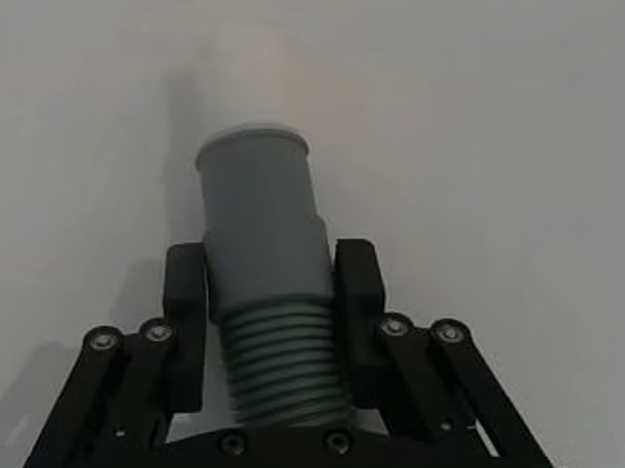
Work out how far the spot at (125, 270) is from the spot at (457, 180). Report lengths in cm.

approx. 7.8 centimeters

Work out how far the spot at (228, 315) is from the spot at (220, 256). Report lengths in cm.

approx. 1.2 centimeters

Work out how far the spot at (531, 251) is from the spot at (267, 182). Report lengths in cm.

approx. 6.2 centimeters

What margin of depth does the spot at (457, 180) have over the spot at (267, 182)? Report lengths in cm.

approx. 2.3 centimeters

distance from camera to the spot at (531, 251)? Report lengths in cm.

approx. 17.0 centimeters

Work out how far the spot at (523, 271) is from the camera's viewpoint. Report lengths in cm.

approx. 16.8 centimeters

